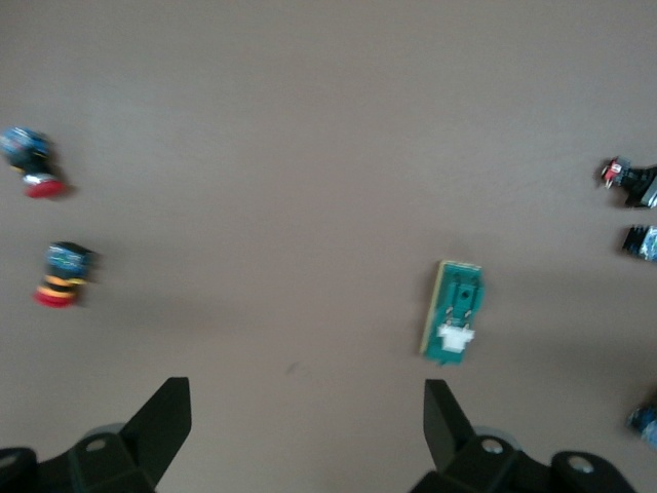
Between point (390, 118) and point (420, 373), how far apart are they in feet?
1.050

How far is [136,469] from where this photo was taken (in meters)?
0.089

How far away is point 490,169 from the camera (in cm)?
47.9

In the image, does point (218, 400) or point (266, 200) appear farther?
point (218, 400)

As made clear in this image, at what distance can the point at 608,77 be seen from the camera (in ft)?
1.523

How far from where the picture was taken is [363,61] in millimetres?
462

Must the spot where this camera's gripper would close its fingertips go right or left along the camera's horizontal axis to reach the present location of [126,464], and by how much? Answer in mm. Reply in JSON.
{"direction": "left", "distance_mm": 40}

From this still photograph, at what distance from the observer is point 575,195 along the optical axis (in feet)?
1.583

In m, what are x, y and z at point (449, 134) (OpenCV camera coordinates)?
(0.140, -0.139, 0.473)

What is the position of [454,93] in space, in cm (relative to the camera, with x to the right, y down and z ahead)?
(14.4, -18.5, 46.7)

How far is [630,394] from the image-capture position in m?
0.515

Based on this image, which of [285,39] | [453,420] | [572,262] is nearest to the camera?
[453,420]

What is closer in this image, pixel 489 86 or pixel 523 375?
pixel 489 86

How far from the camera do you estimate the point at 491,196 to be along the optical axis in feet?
1.585

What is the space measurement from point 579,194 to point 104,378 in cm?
64.2

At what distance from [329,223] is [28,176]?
0.349m

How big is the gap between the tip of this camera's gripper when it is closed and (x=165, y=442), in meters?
0.056

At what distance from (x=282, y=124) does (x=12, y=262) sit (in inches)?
14.85

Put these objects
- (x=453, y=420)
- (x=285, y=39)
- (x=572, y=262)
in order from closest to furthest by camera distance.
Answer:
(x=453, y=420) < (x=285, y=39) < (x=572, y=262)

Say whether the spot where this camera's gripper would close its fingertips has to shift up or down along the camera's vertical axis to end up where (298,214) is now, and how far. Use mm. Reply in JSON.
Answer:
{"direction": "up", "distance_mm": 107}

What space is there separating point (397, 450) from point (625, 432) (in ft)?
0.990

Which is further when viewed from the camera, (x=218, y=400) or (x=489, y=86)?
(x=218, y=400)

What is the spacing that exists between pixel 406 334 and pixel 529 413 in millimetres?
198

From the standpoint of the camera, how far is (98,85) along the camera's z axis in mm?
464

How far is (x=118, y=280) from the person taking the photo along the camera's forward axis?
494mm

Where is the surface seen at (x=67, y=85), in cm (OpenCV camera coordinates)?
(-31.2, -19.5, 46.4)

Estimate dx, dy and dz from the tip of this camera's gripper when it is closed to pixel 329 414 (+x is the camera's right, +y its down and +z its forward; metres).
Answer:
(0.007, 0.151, 0.353)
